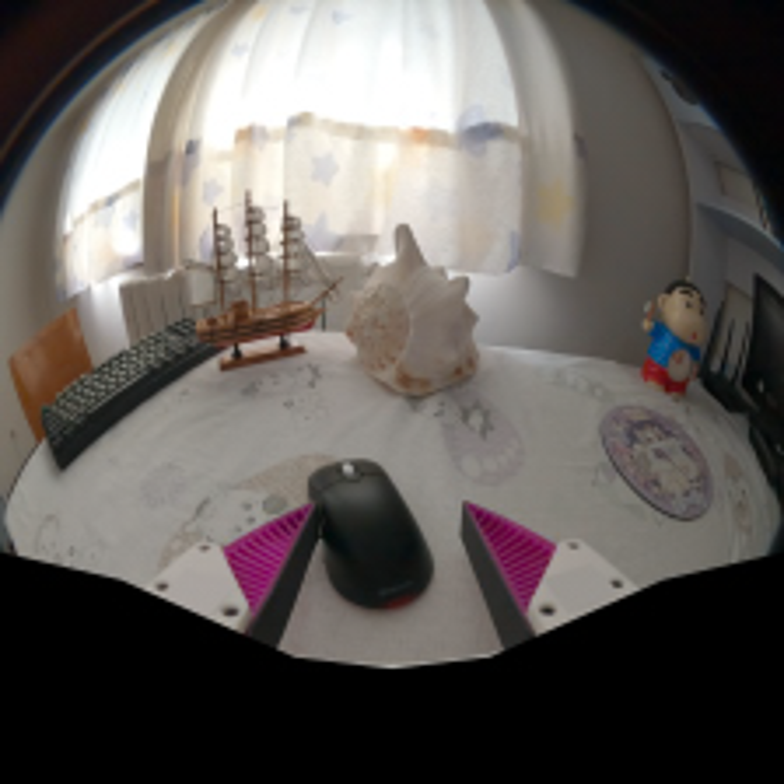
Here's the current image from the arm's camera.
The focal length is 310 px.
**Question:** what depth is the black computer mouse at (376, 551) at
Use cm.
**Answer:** about 15.4 cm

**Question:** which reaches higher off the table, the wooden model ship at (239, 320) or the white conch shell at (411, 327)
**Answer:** the wooden model ship

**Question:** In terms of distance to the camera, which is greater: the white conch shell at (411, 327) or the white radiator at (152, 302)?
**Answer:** the white radiator

